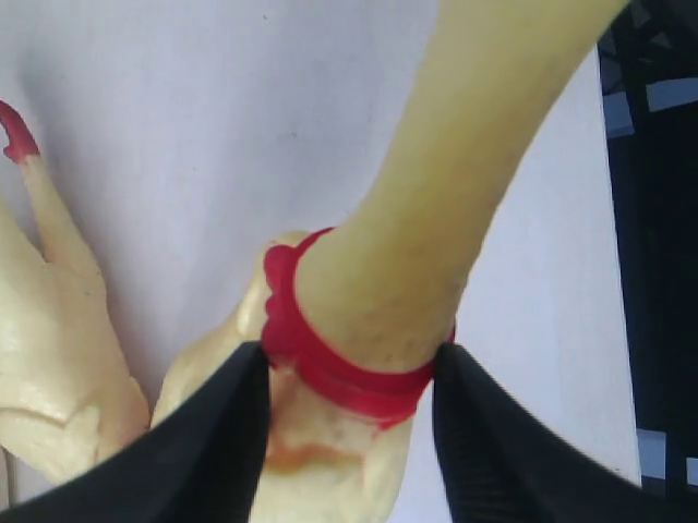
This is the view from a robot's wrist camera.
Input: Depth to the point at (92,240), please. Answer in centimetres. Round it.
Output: about 34 cm
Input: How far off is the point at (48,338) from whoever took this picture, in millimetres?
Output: about 262 mm
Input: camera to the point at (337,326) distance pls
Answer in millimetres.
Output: about 120 mm
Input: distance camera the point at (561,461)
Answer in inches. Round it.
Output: about 3 in
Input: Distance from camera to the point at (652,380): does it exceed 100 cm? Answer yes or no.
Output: no
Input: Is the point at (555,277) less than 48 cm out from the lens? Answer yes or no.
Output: yes
